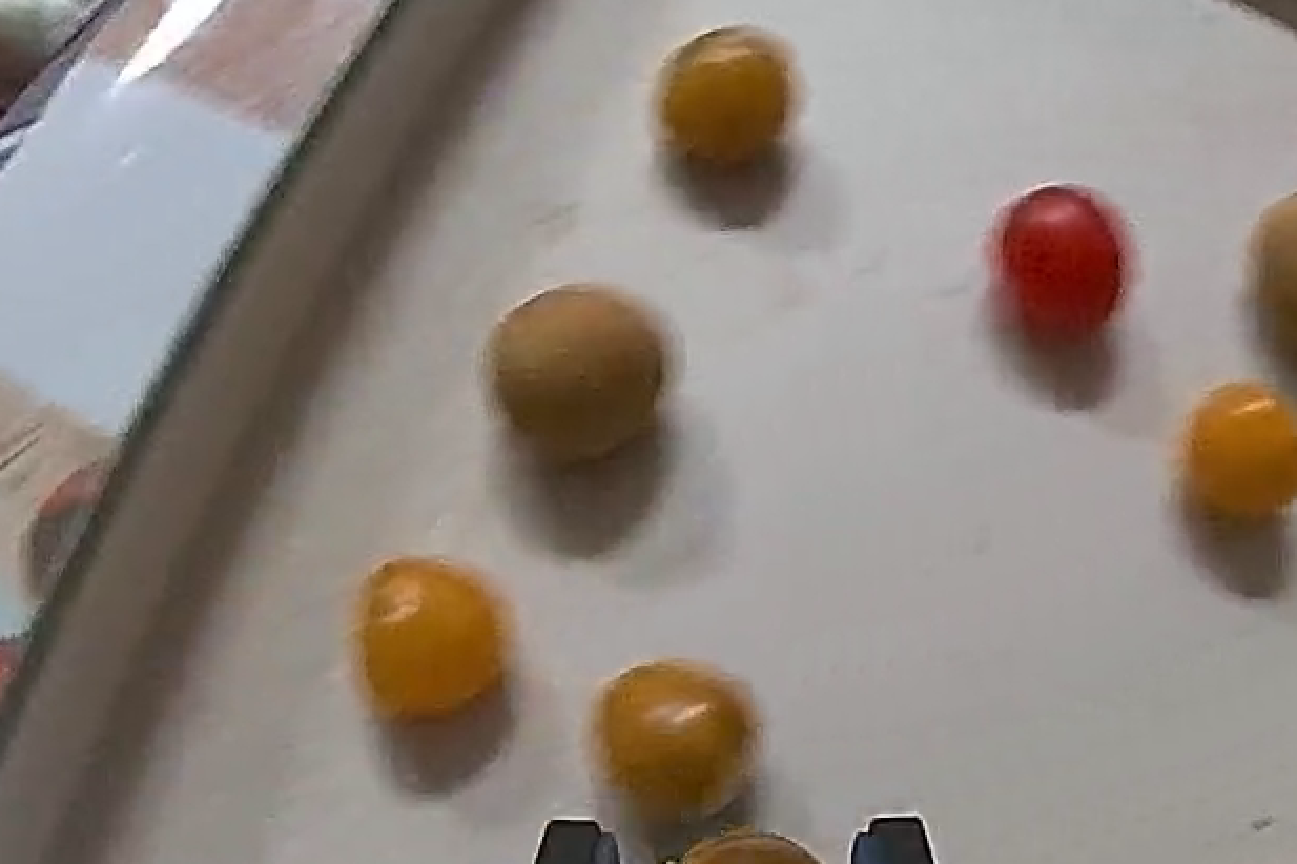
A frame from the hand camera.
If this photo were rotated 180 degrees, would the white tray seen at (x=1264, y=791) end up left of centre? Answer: Yes.
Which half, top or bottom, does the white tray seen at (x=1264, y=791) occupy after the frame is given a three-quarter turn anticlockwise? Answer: Bottom.
